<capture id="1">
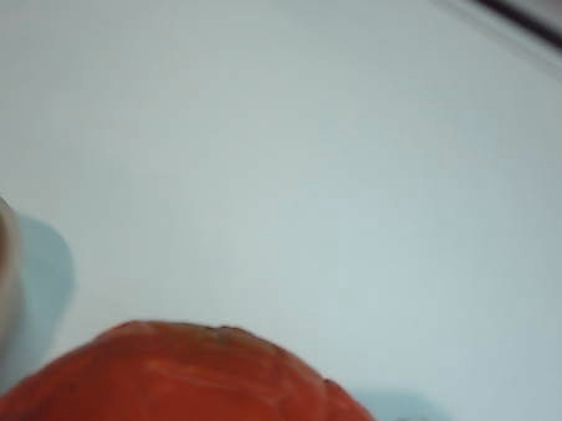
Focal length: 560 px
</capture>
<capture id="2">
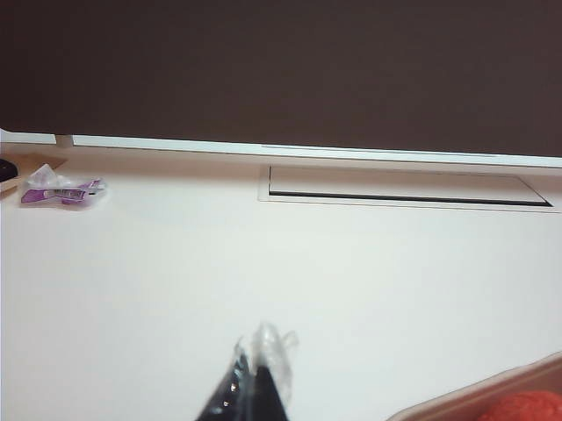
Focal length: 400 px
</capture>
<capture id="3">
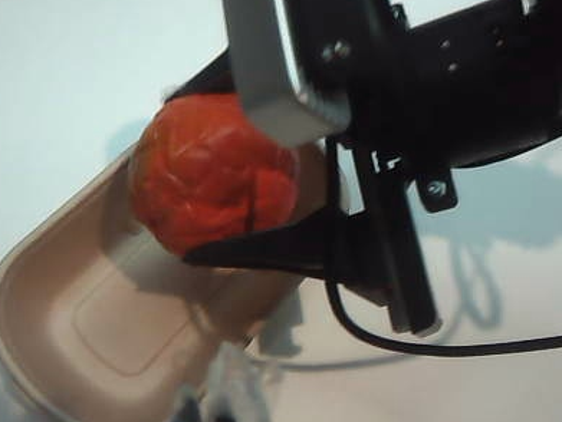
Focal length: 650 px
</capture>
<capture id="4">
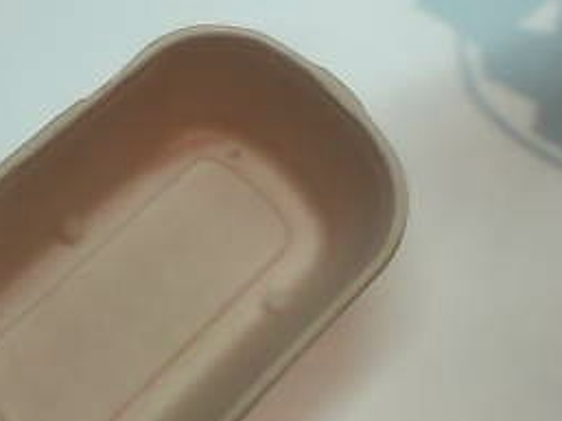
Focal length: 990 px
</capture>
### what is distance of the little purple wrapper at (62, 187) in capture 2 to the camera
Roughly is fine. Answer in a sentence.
The distance from the camera to the little purple wrapper at (62, 187) in capture 2 is 0.48 meters.

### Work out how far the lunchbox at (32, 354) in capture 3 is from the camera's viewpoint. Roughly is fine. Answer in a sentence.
In camera coordinates, the lunchbox at (32, 354) in capture 3 has a depth of 0.32 meters.

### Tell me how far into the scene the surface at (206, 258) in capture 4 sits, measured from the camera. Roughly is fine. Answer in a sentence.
The estimated depth of the surface at (206, 258) in capture 4 from the camera is 0.37 meters.

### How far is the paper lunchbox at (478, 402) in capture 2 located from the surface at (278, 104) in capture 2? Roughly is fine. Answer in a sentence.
As the crow flies, the paper lunchbox at (478, 402) in capture 2 to the surface at (278, 104) in capture 2 is 0.47 meters.

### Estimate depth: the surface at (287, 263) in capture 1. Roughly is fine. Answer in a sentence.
The distance from the camera to the surface at (287, 263) in capture 1 is 0.27 meters.

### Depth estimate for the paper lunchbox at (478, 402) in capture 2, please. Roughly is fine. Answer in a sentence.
The z-distance from the camera to the paper lunchbox at (478, 402) in capture 2 is 0.22 meters.

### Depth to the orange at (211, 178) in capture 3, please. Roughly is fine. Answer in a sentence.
From where the picture was taken, the orange at (211, 178) in capture 3 is about 0.26 meters away.

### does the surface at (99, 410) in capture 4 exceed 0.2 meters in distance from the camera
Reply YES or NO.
YES

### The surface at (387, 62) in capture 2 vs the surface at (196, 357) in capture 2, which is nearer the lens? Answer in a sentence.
Comparing the surface at (387, 62) in capture 2 with the surface at (196, 357) in capture 2, the nearer to the camera is the surface at (196, 357) in capture 2.

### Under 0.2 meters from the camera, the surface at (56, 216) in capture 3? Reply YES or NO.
NO

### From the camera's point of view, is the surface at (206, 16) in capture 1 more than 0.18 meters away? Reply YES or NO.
YES

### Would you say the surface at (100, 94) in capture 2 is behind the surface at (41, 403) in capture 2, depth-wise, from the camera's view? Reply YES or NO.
YES

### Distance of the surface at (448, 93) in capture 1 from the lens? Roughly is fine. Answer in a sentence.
Measured from the camera, the surface at (448, 93) in capture 1 is 0.32 meters away.

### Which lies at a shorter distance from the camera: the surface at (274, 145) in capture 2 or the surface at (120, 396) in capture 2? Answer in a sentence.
Looking at the surface at (274, 145) in capture 2 and the surface at (120, 396) in capture 2, the camera sits closer to the surface at (120, 396) in capture 2.

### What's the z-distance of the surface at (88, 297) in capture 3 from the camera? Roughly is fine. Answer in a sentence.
The estimated depth of the surface at (88, 297) in capture 3 from the camera is 0.36 meters.

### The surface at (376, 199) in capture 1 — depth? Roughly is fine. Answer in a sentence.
The photo places the surface at (376, 199) in capture 1 at a depth of 0.28 meters.

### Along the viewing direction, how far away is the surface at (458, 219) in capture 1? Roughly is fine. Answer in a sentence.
The estimated depth of the surface at (458, 219) in capture 1 from the camera is 0.28 meters.

